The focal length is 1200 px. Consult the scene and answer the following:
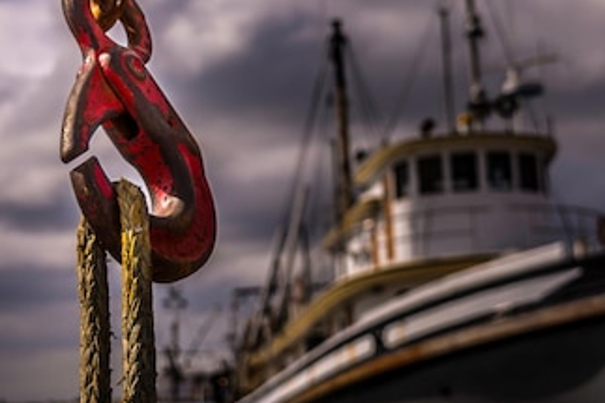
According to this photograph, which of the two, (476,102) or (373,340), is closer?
(373,340)

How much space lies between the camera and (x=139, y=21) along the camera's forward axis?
251 cm

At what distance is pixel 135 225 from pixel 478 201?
48.2 ft

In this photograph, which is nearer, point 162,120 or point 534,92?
point 162,120

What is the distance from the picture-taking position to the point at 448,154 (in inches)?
667

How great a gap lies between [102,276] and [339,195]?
2100 centimetres

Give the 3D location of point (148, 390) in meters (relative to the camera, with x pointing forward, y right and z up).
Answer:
(2.33, -0.29, -0.36)

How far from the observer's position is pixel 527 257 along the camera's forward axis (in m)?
12.8

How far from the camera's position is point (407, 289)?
53.0 feet

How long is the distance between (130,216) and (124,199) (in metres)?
0.03

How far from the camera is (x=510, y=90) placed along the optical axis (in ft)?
59.3

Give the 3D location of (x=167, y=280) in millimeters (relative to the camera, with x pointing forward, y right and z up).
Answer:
(2370, -260, -152)

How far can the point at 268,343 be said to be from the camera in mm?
25006

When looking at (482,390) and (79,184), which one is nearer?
(79,184)

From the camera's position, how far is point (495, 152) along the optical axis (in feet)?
55.4

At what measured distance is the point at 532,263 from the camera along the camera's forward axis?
502 inches

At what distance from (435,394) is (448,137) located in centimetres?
487

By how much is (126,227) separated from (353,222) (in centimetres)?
1604

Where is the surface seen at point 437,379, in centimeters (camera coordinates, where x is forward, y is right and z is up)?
(1303, 146, -193)

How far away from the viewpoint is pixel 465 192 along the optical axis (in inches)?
661

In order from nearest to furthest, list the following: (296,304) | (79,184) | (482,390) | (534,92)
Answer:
(79,184) → (482,390) → (534,92) → (296,304)

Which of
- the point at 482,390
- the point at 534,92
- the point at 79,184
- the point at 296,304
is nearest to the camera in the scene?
the point at 79,184

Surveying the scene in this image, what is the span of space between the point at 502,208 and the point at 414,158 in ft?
4.75
